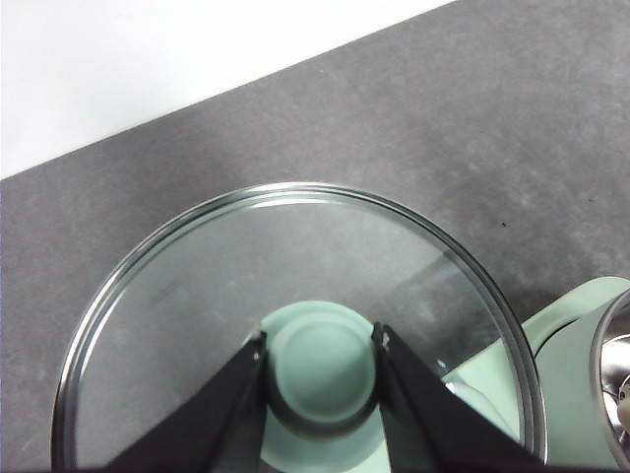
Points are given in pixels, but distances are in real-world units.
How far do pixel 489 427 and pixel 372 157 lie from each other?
1.381ft

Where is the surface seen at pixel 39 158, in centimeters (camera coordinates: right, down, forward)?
(-27.7, -7.7, 44.0)

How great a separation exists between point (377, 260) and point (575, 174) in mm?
246

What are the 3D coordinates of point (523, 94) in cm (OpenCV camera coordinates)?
(23.7, -16.9, 53.1)

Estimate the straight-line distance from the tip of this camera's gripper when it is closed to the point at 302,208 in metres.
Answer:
0.069

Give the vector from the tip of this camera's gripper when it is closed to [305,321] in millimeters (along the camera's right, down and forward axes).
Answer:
(-5, -8, -11)

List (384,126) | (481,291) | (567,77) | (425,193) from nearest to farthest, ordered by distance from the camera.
(481,291), (425,193), (384,126), (567,77)

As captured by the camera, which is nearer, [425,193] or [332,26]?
[425,193]

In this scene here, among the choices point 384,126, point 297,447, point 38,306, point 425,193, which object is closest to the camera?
point 297,447

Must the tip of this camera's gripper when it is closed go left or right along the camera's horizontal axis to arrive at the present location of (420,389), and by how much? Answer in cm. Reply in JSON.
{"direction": "right", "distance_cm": 1.8}

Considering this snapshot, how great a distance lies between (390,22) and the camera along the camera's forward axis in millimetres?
567

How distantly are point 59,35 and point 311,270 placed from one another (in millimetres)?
279

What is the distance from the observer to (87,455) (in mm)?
136

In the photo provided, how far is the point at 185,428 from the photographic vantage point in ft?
0.252

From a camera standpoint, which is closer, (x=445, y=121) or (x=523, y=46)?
(x=445, y=121)

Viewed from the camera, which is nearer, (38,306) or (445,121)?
(38,306)

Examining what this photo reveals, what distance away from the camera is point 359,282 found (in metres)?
0.412

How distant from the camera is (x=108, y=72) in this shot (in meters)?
0.403

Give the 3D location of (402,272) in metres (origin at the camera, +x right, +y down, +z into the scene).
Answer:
(0.074, 0.033, 0.414)

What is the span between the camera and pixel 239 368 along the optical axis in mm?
98

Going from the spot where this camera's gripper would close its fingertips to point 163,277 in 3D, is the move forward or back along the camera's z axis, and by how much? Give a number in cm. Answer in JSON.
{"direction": "forward", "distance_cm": 4.6}

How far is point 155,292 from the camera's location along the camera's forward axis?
168 millimetres

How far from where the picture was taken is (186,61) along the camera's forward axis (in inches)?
17.34

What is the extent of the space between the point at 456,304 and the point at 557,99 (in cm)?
30.4

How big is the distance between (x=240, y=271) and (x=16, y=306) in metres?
0.193

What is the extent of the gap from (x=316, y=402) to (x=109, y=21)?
1.241ft

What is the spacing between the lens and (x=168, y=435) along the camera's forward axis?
0.075 m
